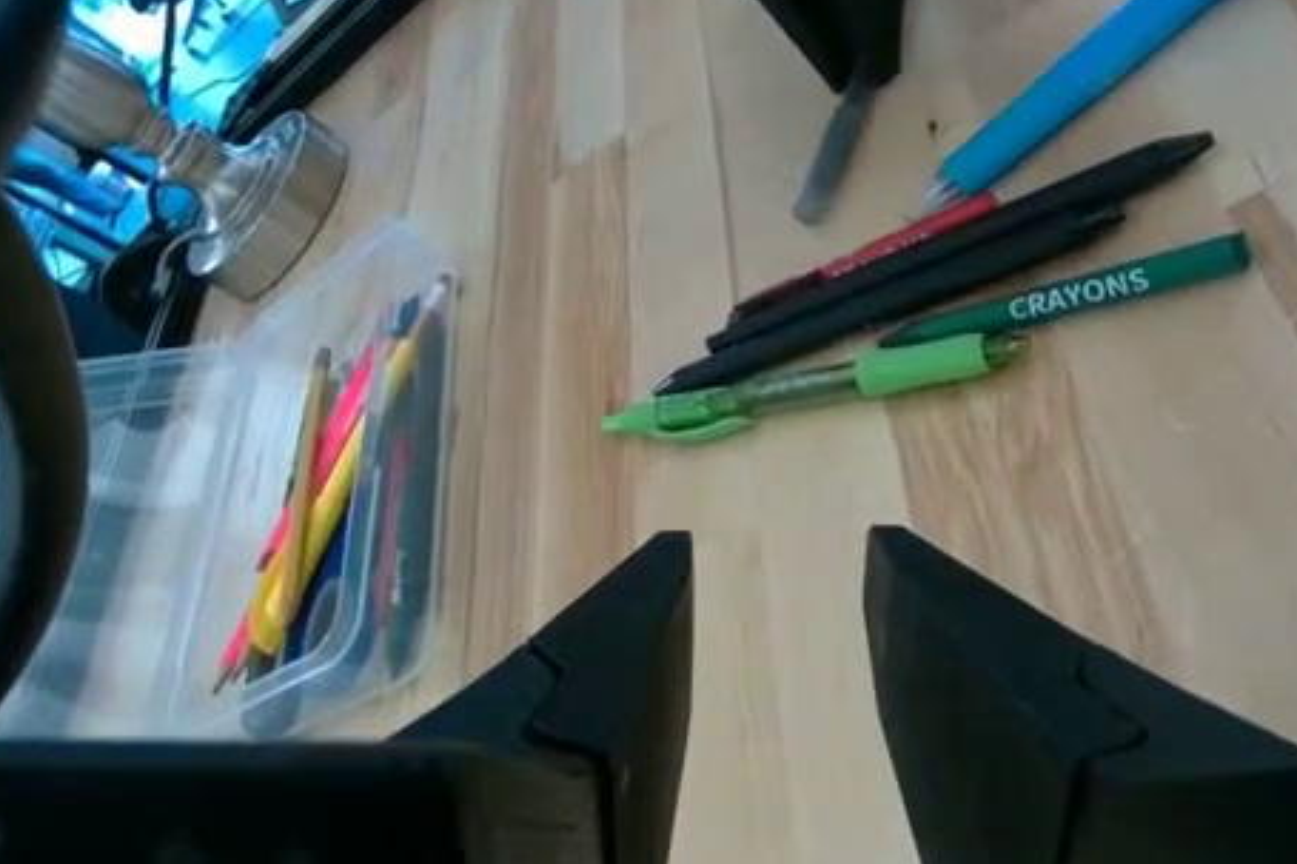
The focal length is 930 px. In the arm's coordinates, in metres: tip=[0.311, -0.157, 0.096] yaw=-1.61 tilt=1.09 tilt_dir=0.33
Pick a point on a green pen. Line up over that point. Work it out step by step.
Green pen: pixel (696, 417)
Where the gripper would land: (1065, 770)
Offset right in the image ≈ -0.083 m
Offset up in the image ≈ 0.115 m
Image right, in the arm's axes = (cos(yaw), sin(yaw)) = (cos(-1.61), sin(-1.61)) = (-0.039, -0.999)
Image up, in the arm's axes = (-sin(yaw), cos(yaw)) = (0.999, -0.039)
Move = offset right × image right + offset up × image up = -0.083 × (-0.039, -0.999) + 0.115 × (0.999, -0.039) = (0.118, 0.078) m
Goal = tip + move = (0.311, -0.157) + (0.118, 0.078) = (0.429, -0.079) m
Distance to move = √(0.118² + 0.078²) = 0.141 m
Lined up before moving (within 0.02 m)? 0.141 ≥ 0.02, so no
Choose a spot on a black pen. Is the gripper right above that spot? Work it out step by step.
Black pen: pixel (1064, 232)
Where the gripper would land: (1065, 770)
Offset right in the image ≈ 0.031 m
Offset up in the image ≈ 0.120 m
Image right, in the arm's axes = (cos(yaw), sin(yaw)) = (cos(-1.61), sin(-1.61)) = (-0.039, -0.999)
Image up, in the arm's axes = (-sin(yaw), cos(yaw)) = (0.999, -0.039)
Move = offset right × image right + offset up × image up = 0.031 × (-0.039, -0.999) + 0.120 × (0.999, -0.039) = (0.119, -0.036) m
Goal = tip + move = (0.311, -0.157) + (0.119, -0.036) = (0.430, -0.193) m
Distance to move = √(0.119² + (-0.036)²) = 0.124 m
Lined up (within 0.02 m)? 0.124 ≥ 0.02, so no
